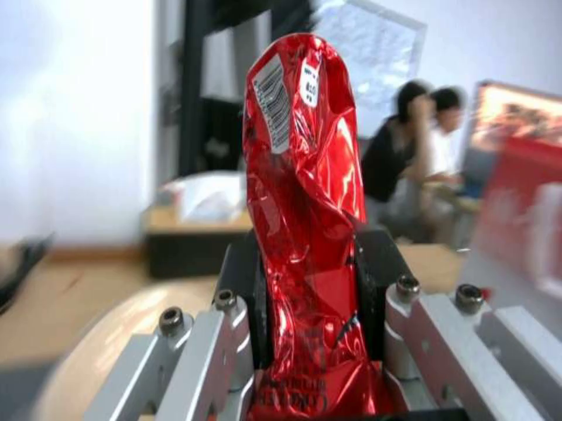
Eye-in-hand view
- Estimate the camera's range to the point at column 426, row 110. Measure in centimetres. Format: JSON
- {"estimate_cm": 156.7}
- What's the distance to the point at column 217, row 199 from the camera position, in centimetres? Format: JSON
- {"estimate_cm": 56.4}
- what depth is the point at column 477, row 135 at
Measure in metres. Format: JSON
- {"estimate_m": 1.397}
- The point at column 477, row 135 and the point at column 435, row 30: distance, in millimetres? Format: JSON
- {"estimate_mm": 1759}
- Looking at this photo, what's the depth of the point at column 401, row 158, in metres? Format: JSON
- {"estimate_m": 1.695}
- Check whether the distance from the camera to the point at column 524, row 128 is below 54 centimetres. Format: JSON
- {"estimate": false}
